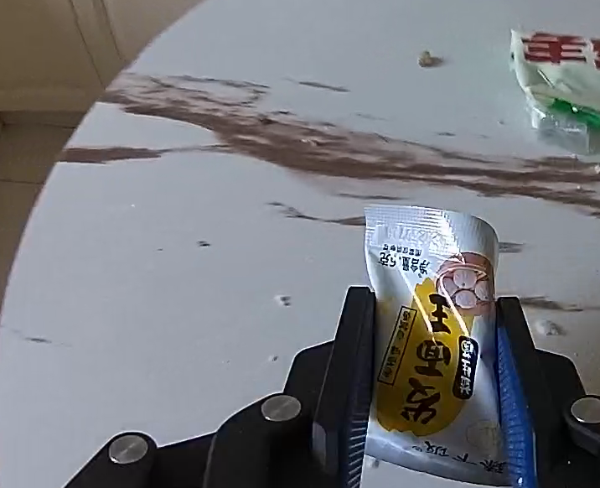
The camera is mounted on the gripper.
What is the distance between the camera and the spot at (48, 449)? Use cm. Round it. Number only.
13
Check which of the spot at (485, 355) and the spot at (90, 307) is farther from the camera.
spot at (90, 307)
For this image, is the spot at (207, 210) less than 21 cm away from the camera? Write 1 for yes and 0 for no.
1
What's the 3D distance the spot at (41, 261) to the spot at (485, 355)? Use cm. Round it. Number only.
14
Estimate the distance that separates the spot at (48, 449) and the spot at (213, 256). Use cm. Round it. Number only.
8
